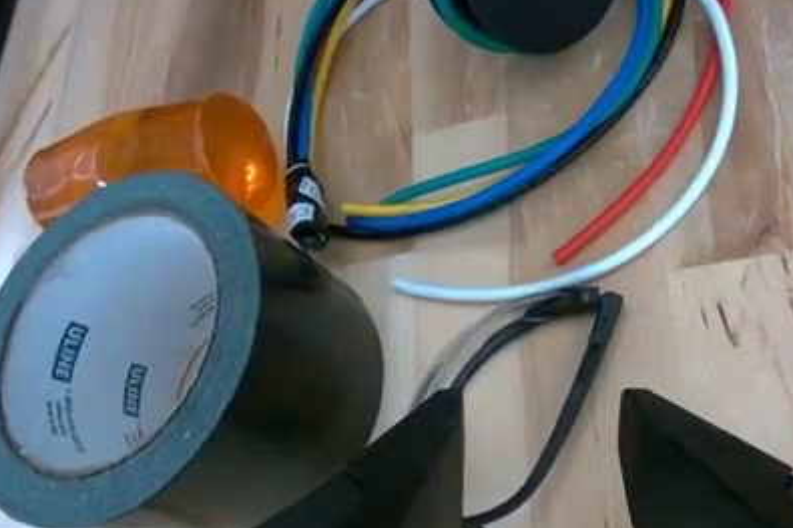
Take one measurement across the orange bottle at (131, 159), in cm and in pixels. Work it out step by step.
Real size ~ 10.5 cm
Edges: (29, 159), (276, 159)
Size in the image = 276 - 29 = 247 px
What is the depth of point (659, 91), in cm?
23.4
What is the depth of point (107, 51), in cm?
35.9
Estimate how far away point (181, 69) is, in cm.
33.0
